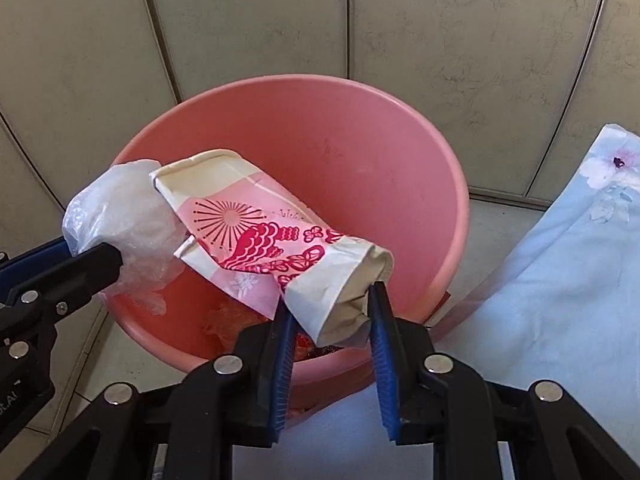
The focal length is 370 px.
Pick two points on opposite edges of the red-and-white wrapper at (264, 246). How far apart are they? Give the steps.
True size ≈ 4.3 cm
Opposite edges: (232, 297), (296, 198)
Apparent size = √((296 - 232)² + (297 - 198)²) = 118 px
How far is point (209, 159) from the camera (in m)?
0.144
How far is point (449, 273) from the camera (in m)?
0.158
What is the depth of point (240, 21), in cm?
57.6
